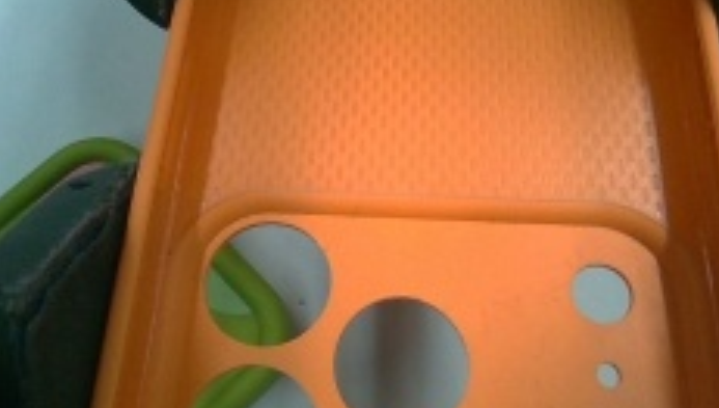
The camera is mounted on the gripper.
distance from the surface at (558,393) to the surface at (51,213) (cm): 6.0
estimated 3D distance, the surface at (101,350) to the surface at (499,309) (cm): 4.5
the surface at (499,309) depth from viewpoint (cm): 7.9
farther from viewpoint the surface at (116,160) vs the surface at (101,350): surface at (116,160)
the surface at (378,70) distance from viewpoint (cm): 9.0
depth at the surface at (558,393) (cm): 7.6
